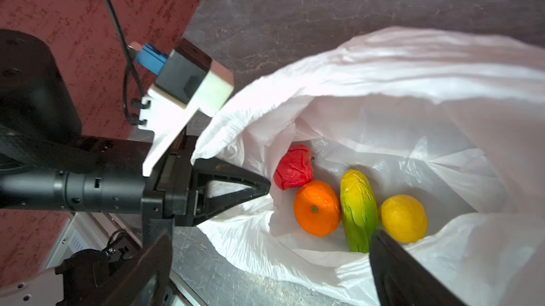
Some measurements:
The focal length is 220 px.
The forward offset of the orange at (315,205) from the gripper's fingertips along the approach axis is 0.166 m.
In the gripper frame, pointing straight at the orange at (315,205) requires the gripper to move down.
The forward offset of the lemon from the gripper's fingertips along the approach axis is 0.136 m.
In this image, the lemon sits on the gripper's right.
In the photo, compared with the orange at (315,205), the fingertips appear lower.
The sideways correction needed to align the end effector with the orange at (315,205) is 0.066 m to the right.
